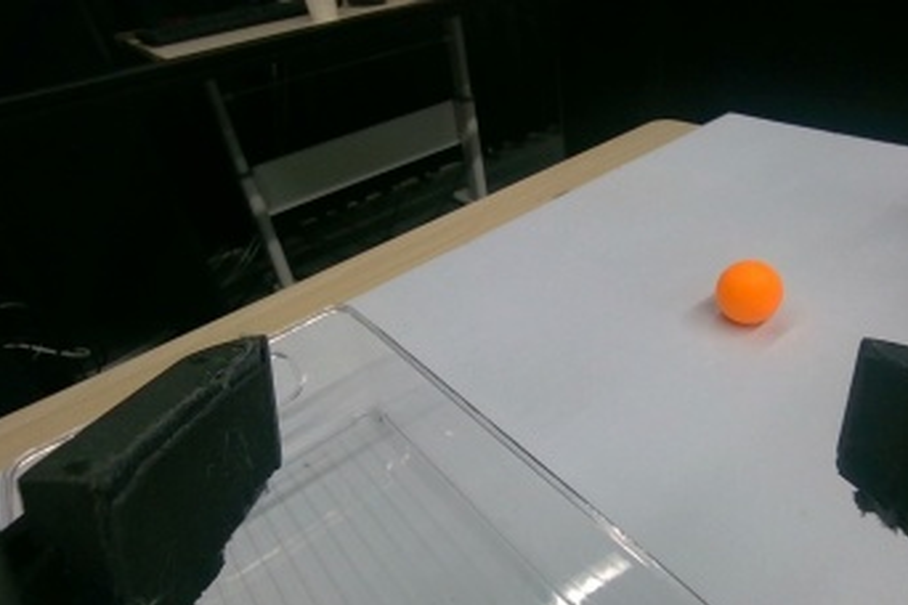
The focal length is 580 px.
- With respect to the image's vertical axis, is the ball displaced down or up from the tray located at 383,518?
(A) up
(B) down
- A
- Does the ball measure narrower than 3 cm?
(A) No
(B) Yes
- A
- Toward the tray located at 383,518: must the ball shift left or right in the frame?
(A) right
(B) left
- B
